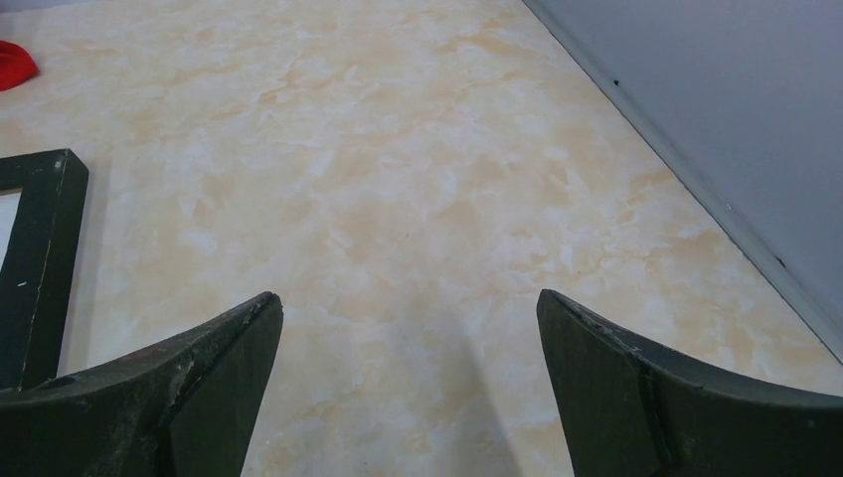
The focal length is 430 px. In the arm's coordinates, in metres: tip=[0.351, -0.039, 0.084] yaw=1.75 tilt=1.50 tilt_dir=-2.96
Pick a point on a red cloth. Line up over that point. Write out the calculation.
Red cloth: at (19, 69)
Going straight down, the gripper lands at: (412, 372)
Error right in the picture ≈ -0.292 m
Error up in the picture ≈ 0.216 m
Picture right, in the arm's axes = (cos(yaw), sin(yaw)) = (cos(1.75), sin(1.75)) = (-0.178, 0.984)
Picture up, in the arm's axes = (-sin(yaw), cos(yaw)) = (-0.984, -0.178)
Move = error right × picture right + error up × picture up = -0.292 × (-0.178, 0.984) + 0.216 × (-0.984, -0.178) = (-0.161, -0.326) m
Goal = tip + move = (0.351, -0.039) + (-0.161, -0.326) = (0.190, -0.365) m
Length of the move = √((-0.161)² + (-0.326)²) = 0.364 m
Lined up already (within 0.02 m)? 0.364 ≥ 0.02, so no
